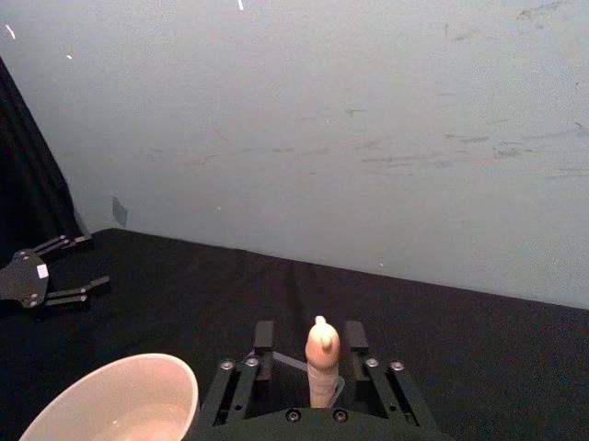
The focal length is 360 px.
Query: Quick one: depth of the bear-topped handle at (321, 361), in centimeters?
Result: 16.3cm
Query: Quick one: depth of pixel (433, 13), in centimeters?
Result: 33.2cm
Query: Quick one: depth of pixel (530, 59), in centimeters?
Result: 30.8cm
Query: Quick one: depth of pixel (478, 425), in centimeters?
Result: 28.2cm
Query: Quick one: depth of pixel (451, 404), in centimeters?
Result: 30.1cm
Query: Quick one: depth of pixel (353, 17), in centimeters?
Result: 37.2cm
